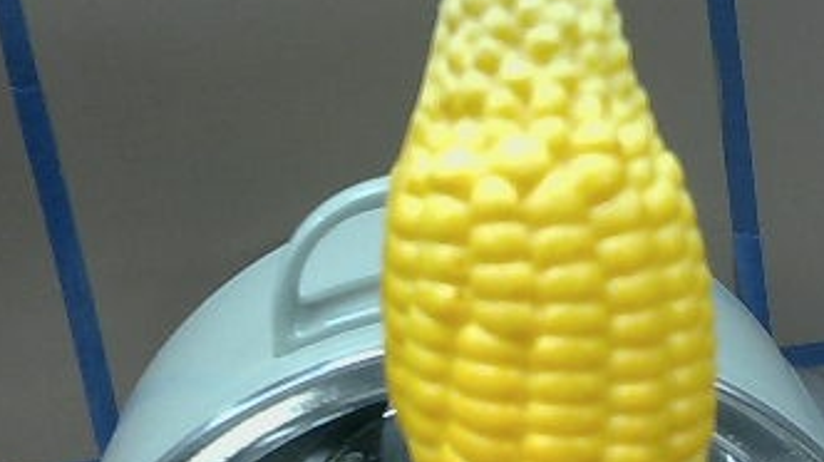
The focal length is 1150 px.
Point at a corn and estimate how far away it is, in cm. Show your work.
Position in the image: (544, 279)
Endpoints: (385, 294), (708, 286)
Apparent size = sqrt((708 - 385)^2 + (294 - 286)^2) = 323 px
Actual size ≈ 3.8 cm
Distance = focal length * actual size / apparent size = 1150 * 3.8 / 323 = 13.5 cm
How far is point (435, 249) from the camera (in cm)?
13.1
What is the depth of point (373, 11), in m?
0.390
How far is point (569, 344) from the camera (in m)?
0.128
